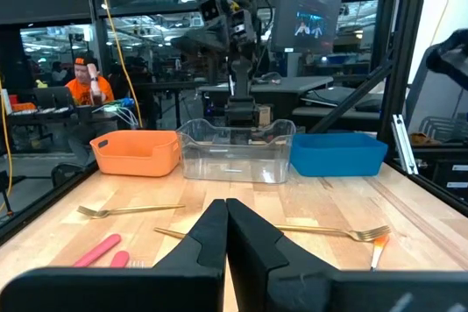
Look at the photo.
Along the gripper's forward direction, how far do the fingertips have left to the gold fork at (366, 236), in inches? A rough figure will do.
Looks like 10 in.
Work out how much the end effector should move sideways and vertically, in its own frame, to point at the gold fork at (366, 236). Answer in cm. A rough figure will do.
The in-plane displacement from the gripper axis to the gold fork at (366, 236) amounts to 23 cm right and 18 cm down.
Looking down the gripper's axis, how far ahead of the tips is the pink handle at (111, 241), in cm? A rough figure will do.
Estimated 25 cm.
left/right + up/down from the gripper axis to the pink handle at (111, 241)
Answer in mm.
The sideways and vertical offset from the gripper's axis to the pink handle at (111, 241) is 136 mm left and 197 mm down.
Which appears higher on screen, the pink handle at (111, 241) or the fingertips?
In the picture, the fingertips appear higher than the pink handle at (111, 241).
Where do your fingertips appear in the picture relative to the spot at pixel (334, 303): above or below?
In the picture, the fingertips are above the spot at pixel (334, 303).
